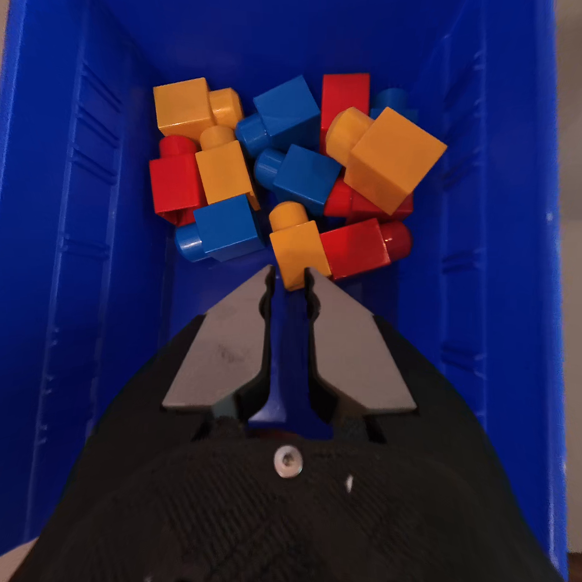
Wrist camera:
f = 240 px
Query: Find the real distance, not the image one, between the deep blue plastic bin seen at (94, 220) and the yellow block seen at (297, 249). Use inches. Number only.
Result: 4.6
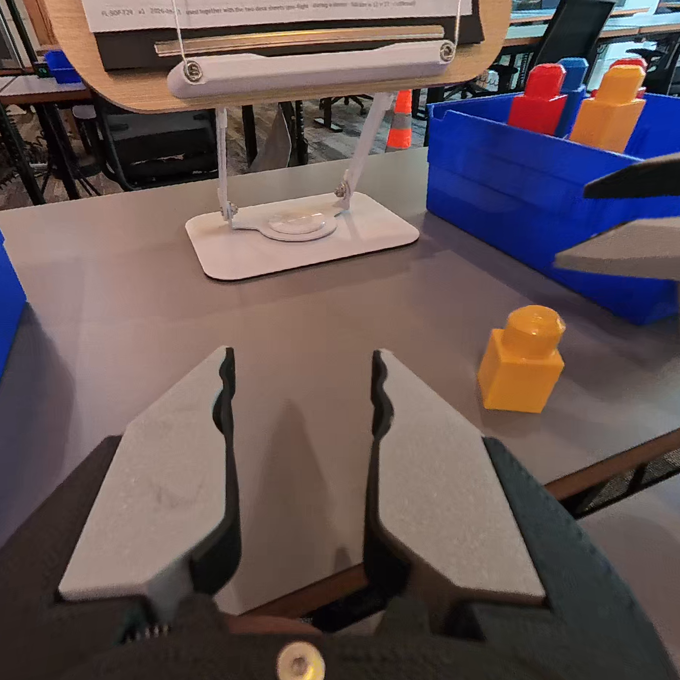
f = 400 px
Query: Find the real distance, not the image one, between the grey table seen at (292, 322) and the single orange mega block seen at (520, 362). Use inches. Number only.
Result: 6.5
